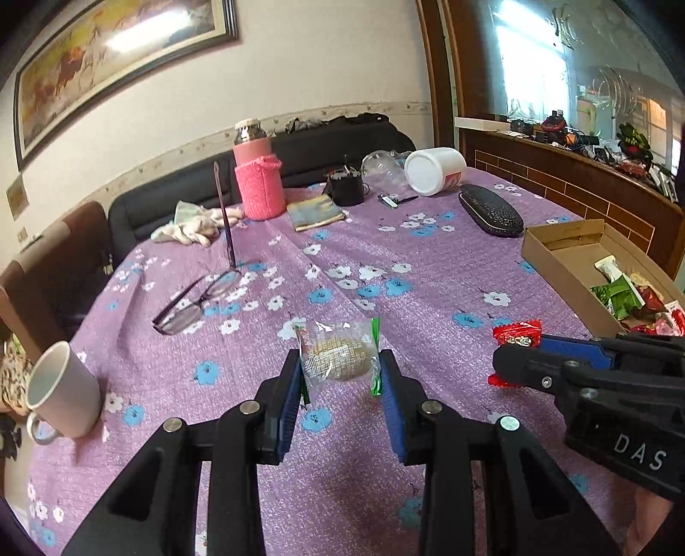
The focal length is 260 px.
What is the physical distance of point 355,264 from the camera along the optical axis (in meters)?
0.284

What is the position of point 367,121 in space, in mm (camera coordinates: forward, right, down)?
(1336, 161, -992)

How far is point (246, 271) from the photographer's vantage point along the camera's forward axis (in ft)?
1.029

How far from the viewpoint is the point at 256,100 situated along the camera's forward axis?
3.905 ft

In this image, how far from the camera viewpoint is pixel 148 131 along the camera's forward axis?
1.041 m

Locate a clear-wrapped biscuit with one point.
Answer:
[338, 353]

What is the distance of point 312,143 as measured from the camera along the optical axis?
1.268 metres

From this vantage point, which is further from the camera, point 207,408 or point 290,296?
point 290,296

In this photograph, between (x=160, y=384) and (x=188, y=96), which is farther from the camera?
(x=188, y=96)

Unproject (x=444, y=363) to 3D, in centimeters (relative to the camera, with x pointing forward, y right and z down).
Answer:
(17.4, 7.4, 5.4)

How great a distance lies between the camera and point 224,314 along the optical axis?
0.251 m

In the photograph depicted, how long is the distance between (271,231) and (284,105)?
4.334 ft

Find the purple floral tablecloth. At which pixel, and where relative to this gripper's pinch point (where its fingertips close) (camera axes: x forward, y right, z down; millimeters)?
[385,265], offset (147, 48, -58)

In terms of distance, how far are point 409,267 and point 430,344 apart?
105 mm

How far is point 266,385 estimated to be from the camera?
0.303 feet

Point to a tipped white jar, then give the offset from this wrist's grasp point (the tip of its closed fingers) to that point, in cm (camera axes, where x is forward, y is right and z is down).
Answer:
[435,171], offset (27.1, 16.3, -23.5)

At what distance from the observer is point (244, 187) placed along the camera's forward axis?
41.8 cm

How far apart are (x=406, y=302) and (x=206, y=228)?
0.372 m

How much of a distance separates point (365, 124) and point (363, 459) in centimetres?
159.0

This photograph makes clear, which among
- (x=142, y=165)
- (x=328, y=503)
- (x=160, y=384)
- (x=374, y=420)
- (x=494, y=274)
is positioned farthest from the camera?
(x=142, y=165)
